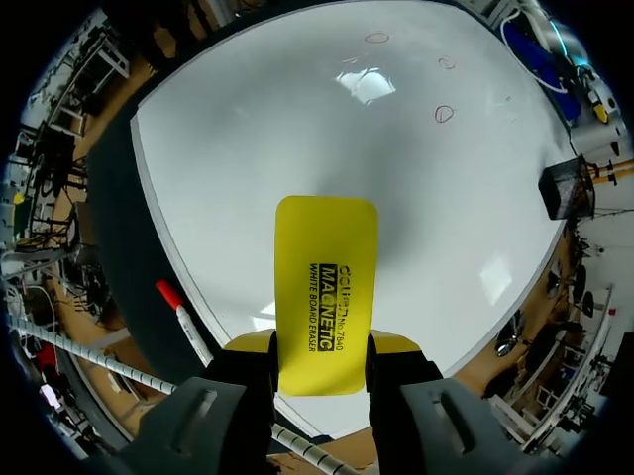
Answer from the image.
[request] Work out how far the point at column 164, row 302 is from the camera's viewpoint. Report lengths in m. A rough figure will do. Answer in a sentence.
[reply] The camera sees the point at column 164, row 302 at a depth of 0.19 m.
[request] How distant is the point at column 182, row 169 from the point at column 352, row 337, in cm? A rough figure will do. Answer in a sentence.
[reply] Between the point at column 352, row 337 and the point at column 182, row 169, the distance is 23 cm.
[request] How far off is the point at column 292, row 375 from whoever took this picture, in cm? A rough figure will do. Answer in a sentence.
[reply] The point at column 292, row 375 lies at roughly 9 cm from the camera.
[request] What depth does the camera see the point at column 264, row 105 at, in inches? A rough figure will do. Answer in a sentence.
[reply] The point at column 264, row 105 appears at a camera distance of 7 in.
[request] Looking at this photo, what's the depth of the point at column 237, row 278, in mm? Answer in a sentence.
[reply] Relative to the camera, the point at column 237, row 278 sits at a depth of 184 mm.
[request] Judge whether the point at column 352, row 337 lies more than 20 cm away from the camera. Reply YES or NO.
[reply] NO.
